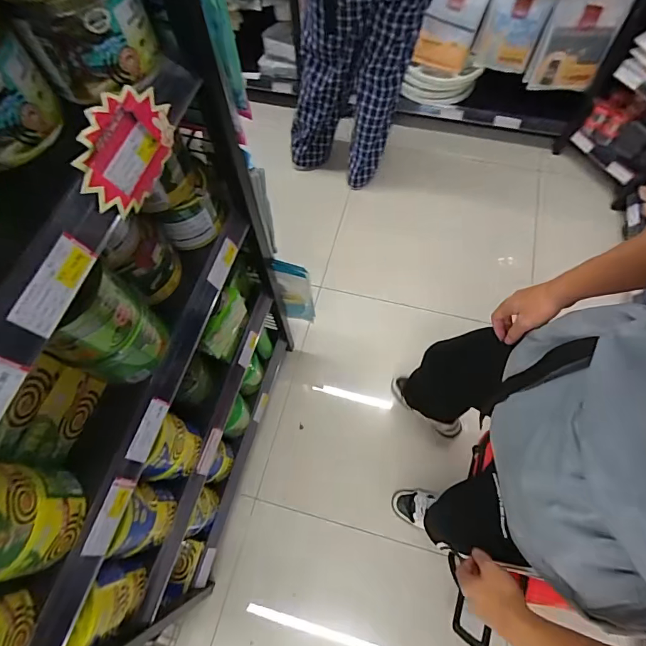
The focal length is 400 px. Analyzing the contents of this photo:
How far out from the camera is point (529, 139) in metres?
1.681

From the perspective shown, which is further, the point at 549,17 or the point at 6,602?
the point at 549,17

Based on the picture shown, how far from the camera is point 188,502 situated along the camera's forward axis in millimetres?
861

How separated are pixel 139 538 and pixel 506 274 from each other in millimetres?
1548

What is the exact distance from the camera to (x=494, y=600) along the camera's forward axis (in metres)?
0.455

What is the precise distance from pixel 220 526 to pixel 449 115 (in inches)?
69.33

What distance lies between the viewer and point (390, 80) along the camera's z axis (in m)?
1.296

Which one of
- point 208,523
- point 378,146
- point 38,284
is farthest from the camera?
point 378,146

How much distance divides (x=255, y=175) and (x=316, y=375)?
37.84 inches

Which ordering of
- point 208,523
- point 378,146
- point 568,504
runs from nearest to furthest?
point 568,504 < point 208,523 < point 378,146

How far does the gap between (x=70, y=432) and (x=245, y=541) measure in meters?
0.895

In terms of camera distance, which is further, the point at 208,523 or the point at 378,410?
the point at 378,410

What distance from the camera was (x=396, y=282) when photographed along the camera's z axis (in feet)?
5.395

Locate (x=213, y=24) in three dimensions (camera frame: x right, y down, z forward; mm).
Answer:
(-143, -392, 524)

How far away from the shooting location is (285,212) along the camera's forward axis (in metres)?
1.482

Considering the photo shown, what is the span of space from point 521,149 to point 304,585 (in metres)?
1.874

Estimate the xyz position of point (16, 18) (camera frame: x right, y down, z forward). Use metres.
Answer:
(-0.288, -0.286, 0.376)

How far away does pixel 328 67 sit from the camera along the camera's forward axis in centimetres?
130.7

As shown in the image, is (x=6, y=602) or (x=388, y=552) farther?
(x=388, y=552)

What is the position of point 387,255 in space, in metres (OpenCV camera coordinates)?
(0.262, -0.276, 1.622)

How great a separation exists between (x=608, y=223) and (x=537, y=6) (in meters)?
0.816

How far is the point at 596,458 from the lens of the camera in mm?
350

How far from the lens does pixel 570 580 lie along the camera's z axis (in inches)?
15.84
